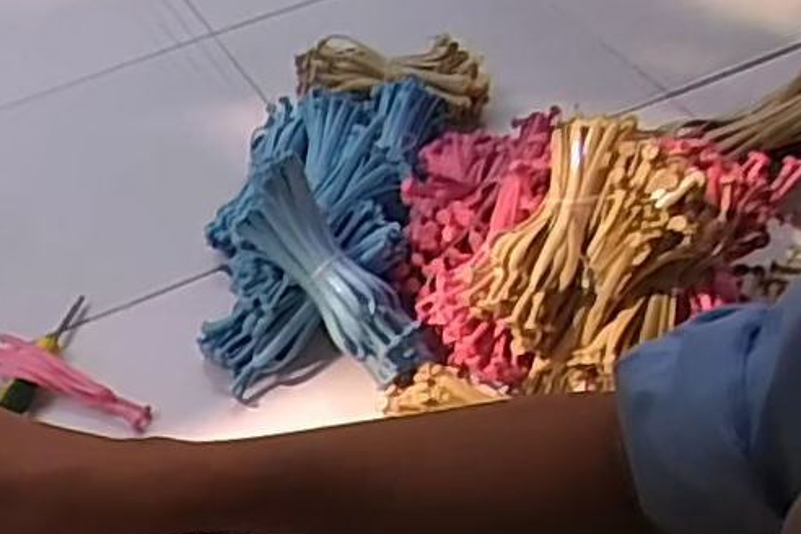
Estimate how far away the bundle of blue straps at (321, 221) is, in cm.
102.5
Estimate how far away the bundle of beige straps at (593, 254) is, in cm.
85.3
